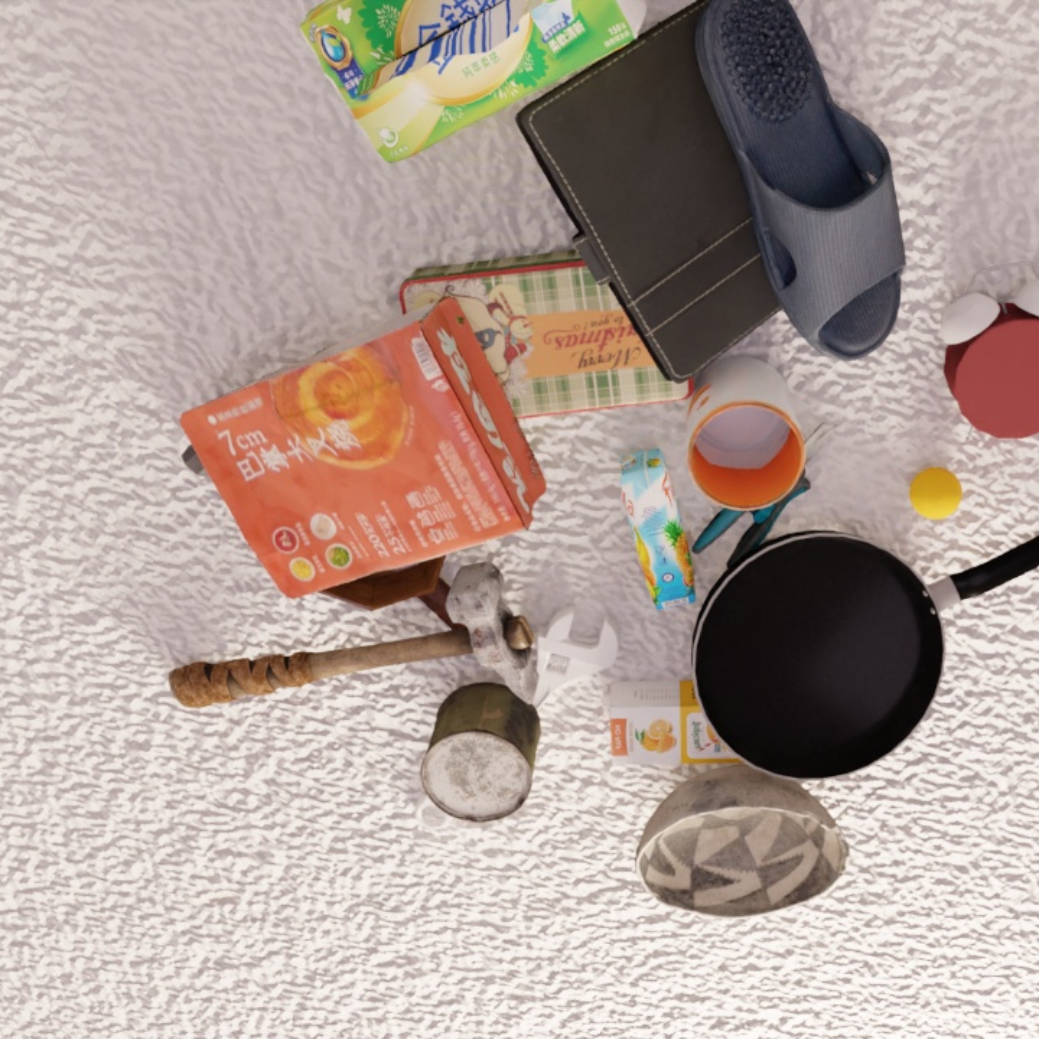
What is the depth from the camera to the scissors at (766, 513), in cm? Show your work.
Edge pixels: (691, 548), (829, 429)
Physical size across the line of sight ≈ 14.2 cm
Size in the image = √((829 − 691)² + (548 − 429)²) = 182 px
Focal length ≈ 1320 px
Distance = focal length × physical size ÷ size in the image = 1320 × 14.2 ÷ 182 = 103.0 cm
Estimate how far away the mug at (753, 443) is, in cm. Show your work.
Edge pixels: (743, 355), (743, 511)
Physical size across the line of sight ≈ 11.3 cm
Size in the image = 511 − 355 = 156 px
Distance = focal length × physical size ÷ size in the image = 1320 × 11.3 ÷ 156 = 95.6 cm
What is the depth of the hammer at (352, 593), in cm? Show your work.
Edge pixels: (183, 462), (442, 577)
Physical size across the line of sight ≈ 22.4 cm
Size in the image = √((442 − 183)² + (577 − 462)²) = 283 px
Distance = focal length × physical size ÷ size in the image = 1320 × 22.4 ÷ 283 = 104.5 cm
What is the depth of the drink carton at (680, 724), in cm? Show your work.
Edge pixels: (610, 755), (735, 755)
Physical size across the line of sight ≈ 10.6 cm
Size in the image = 735 − 610 = 125 px
Distance = focal length × physical size ÷ size in the image = 1320 × 10.6 ÷ 125 = 111.9 cm
